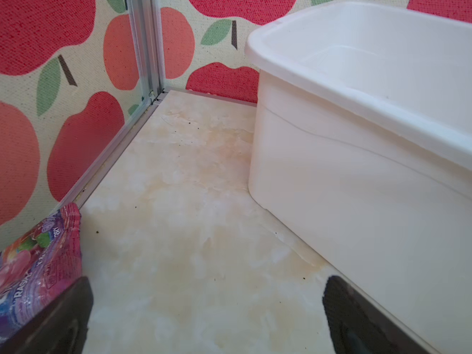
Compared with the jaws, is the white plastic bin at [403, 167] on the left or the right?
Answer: right
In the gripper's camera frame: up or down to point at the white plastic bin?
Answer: up
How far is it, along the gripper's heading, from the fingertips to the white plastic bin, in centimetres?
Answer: 6.8
